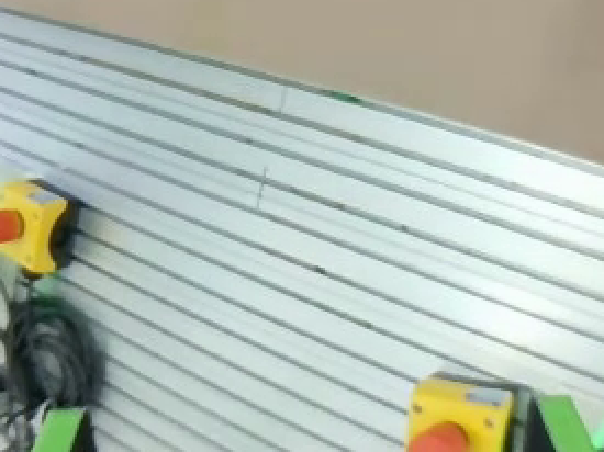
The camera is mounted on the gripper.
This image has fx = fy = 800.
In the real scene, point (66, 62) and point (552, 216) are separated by 0.52 m, point to point.
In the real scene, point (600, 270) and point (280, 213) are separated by 0.28 m, point to point.
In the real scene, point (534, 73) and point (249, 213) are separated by 0.34 m, point to point.
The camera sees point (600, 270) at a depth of 0.57 m.
